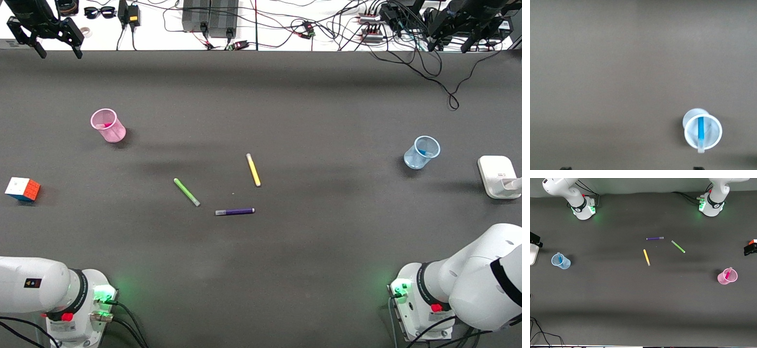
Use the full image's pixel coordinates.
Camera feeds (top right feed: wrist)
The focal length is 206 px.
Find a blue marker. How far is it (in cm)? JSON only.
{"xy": [701, 128], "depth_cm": 51.8}
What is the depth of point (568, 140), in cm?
63.8
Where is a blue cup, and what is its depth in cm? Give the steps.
Pixel: (714, 133)
Endpoints: (684, 117), (717, 143)
Span in pixels = √((717 - 684)² + (143 - 117)²) = 42 px
True span ≈ 11.5 cm
Distance from the camera = focal length × true span / span in pixels = 206 × 11.5 / 42 = 56.4 cm
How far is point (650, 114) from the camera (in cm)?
60.2
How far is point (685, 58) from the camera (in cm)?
56.7
